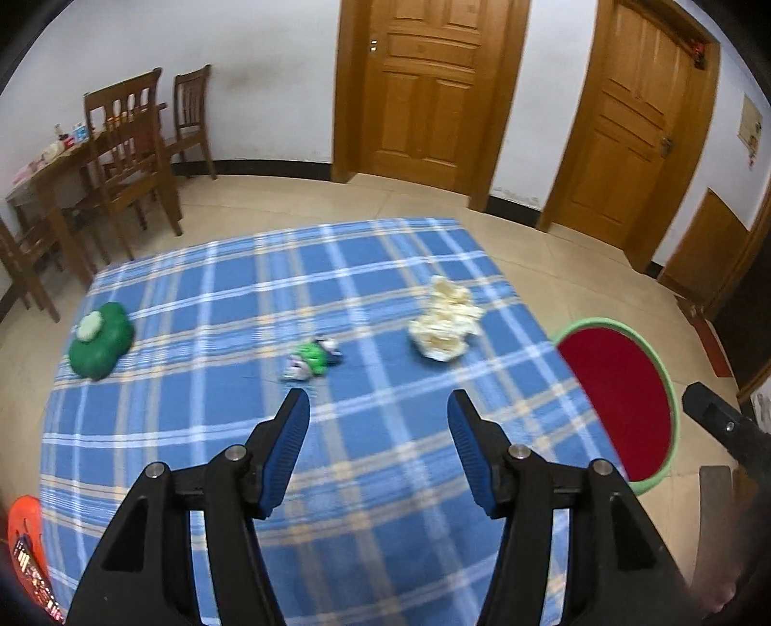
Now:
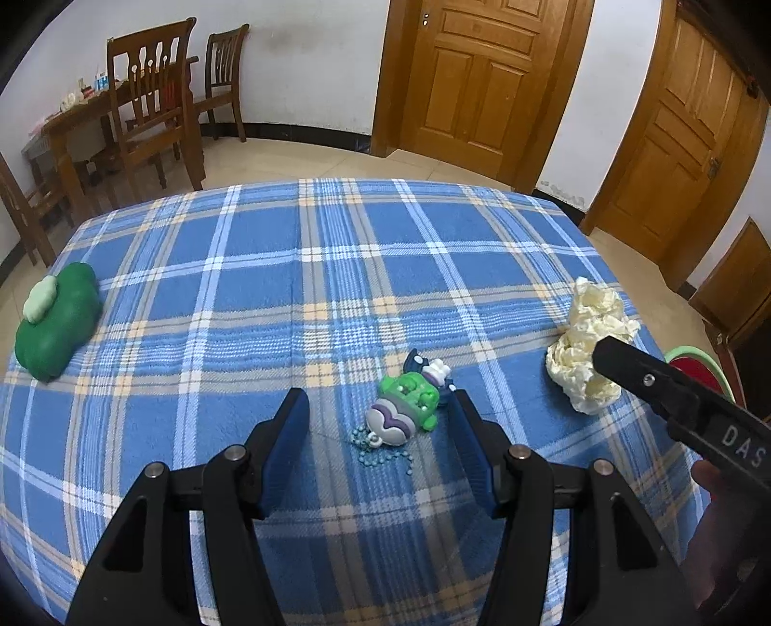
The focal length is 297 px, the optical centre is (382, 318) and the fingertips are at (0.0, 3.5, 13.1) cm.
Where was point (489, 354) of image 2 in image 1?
[368, 333]
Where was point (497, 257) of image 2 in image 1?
[385, 272]
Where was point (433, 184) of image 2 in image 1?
[351, 223]
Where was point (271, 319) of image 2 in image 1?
[242, 326]
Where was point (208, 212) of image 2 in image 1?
[197, 263]
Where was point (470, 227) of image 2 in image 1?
[371, 253]
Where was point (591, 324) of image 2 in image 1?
[444, 308]
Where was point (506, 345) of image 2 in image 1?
[382, 327]
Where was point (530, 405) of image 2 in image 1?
[395, 361]
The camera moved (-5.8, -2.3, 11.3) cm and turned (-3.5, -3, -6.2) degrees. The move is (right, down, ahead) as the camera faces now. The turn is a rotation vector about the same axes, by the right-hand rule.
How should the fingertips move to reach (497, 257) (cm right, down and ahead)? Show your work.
Same point in image 1: (385, 272)
Lens distortion: too large to triangulate
Depth ~ 20.5 cm
Right of the camera ~ 8.6 cm
Down from the camera ~ -4.5 cm
From the fingertips = (right, down, depth) - fingertips = (8.6, -4.5, 20.5) - (0.0, 3.5, 13.1) = (8.6, -8.0, 7.4) cm
Between the fingers? no
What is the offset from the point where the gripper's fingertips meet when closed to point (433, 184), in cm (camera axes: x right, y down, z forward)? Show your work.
Same point in image 1: (351, 223)
Lens distortion: too large to triangulate
Depth ~ 26.6 cm
Right of the camera ~ 5.0 cm
Down from the camera ~ -13.2 cm
From the fingertips = (right, down, depth) - fingertips = (5.0, -13.2, 26.6) - (0.0, 3.5, 13.1) = (5.0, -16.7, 13.5) cm
Between the fingers? no
